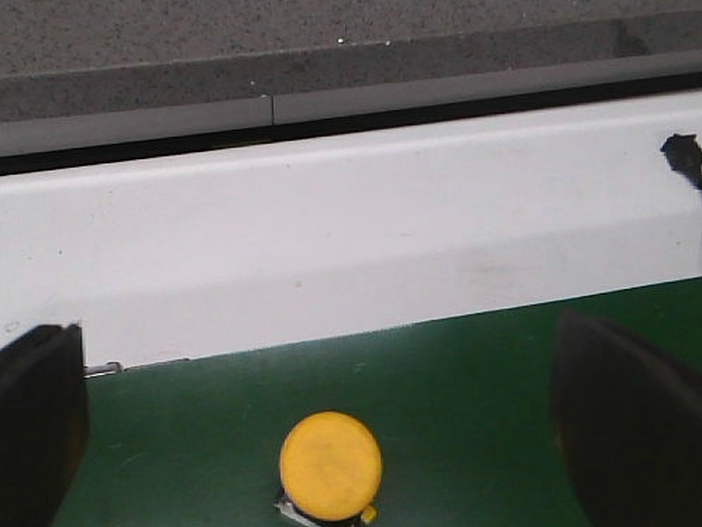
Input: how far away is point (210, 28) from point (95, 134)
[1] 0.115 meters
[2] 0.222 meters
Output: 1
Input: Estimate the camera's range to point (195, 79).
[1] 0.902 meters
[2] 0.422 meters
[3] 0.197 meters
Output: 2
Input: Relative to the camera, is point (154, 513) farther off than point (95, 134)?
[1] Yes
[2] No
Output: 2
Input: Distance from point (161, 255) to point (195, 79)?
[1] 0.117 meters
[2] 0.064 meters
[3] 0.035 meters
Output: 1
Input: What distance separates point (88, 31) from the camera?
[1] 2.245 meters
[2] 0.414 meters
[3] 0.727 meters
[4] 1.278 meters
Output: 2
Input: Say the depth of point (210, 28).
[1] 0.270 meters
[2] 0.421 meters
Output: 2
Input: what is distance of point (584, 265) to the camera
[1] 0.764 meters
[2] 0.465 meters
Output: 2
